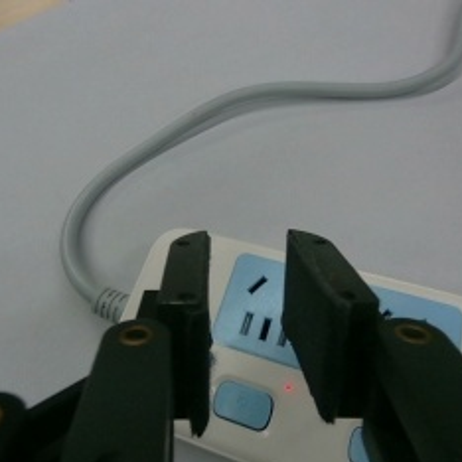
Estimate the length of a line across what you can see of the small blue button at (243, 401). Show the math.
Real size ≈ 1.1 cm
Opposite edges: (236, 423), (248, 388)
Size in the image = √((248 − 236)² + (423 − 388)²) = 37 px
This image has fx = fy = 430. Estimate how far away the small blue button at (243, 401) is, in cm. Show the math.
Distance from the camera = focal length × real size / size in the image = 430 × 1.1 / 37 = 12.8 cm
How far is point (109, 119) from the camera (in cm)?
23.6
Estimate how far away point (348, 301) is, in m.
0.074
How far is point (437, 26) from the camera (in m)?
0.234
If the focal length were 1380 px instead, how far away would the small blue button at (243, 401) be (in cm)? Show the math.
Distance from the camera = focal length × real size / size in the image = 1380 × 1.1 / 37 = 41.0 cm
